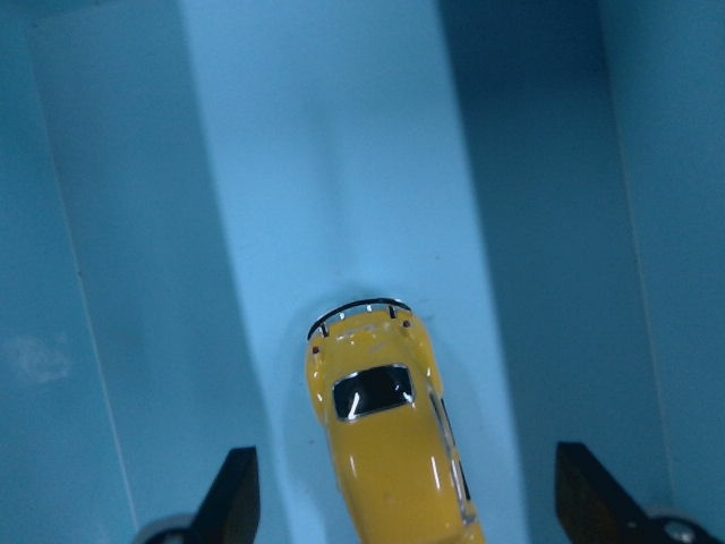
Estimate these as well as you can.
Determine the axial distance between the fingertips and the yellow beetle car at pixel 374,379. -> About 15 mm
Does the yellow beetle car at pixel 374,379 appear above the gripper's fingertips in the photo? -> Yes
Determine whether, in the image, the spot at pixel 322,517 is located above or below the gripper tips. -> Below
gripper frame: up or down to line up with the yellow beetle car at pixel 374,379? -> Up
